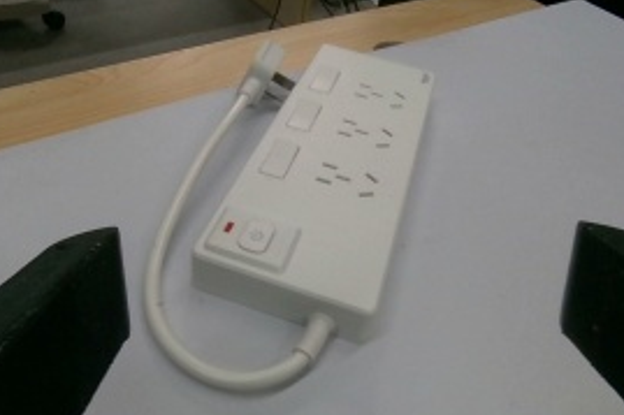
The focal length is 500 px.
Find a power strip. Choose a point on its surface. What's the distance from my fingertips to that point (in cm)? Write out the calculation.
Where the fingertips would meet: at (338, 246), depth ≈ 11.2 cm
Power strip: at (298, 239), depth ≈ 23.5 cm
Ahead = object depth − fingertip depth = 23.5 − 11.2 = 12.3 cm
Right of the fingertips ≈ -0.7 cm
Down from the fingertips ≈ 0.4 cm
Total distance = √(ahead² + right² + down²) = √(12.3² + (-0.7)² + 0.4²) = 12.3 cm
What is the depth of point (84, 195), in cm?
27.4
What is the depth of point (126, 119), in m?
0.324
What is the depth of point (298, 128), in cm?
29.2
